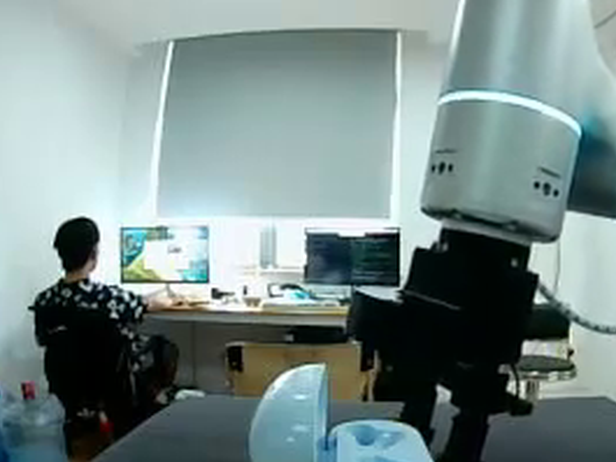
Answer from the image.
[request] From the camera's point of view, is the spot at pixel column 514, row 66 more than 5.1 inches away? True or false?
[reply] true
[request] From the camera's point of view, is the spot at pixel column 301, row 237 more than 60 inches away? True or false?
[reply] true
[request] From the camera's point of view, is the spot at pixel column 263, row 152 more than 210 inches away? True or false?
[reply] false
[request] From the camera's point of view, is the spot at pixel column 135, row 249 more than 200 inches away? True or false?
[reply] false
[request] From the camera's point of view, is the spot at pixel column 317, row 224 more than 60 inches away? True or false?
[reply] true
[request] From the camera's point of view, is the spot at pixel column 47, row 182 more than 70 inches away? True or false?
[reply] true
